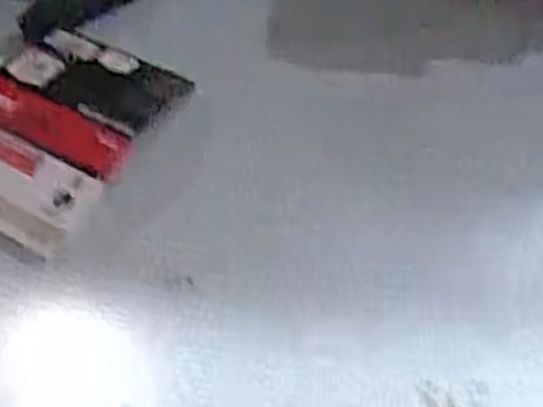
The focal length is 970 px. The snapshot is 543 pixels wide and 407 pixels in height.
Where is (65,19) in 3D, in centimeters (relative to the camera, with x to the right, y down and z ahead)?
(-12.7, -11.4, 58.7)

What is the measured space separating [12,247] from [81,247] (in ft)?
0.13

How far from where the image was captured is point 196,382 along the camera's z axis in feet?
1.51

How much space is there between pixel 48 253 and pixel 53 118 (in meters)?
0.08

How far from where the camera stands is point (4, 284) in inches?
19.33

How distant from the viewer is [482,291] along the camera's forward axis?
571 millimetres

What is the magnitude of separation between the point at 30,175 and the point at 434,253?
0.773 feet

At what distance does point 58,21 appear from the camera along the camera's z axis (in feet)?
1.94

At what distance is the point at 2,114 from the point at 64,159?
0.155 ft

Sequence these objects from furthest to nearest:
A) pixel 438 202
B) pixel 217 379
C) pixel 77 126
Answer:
pixel 438 202, pixel 77 126, pixel 217 379

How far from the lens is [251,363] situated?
46.8 centimetres

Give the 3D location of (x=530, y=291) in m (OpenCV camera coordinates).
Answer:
(0.147, 0.050, 0.567)

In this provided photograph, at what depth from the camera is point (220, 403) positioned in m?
0.45

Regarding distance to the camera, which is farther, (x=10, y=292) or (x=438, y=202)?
(x=438, y=202)

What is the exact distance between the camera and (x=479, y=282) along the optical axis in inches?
22.48

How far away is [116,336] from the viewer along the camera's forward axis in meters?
0.47

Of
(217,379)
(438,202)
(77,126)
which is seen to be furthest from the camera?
(438,202)

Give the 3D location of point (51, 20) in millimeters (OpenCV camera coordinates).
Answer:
(-138, -115, 598)

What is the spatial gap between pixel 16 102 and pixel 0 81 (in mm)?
19

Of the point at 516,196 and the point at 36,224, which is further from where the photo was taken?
the point at 516,196

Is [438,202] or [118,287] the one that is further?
[438,202]

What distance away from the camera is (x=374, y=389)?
0.46 meters

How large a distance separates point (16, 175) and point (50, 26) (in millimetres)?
132
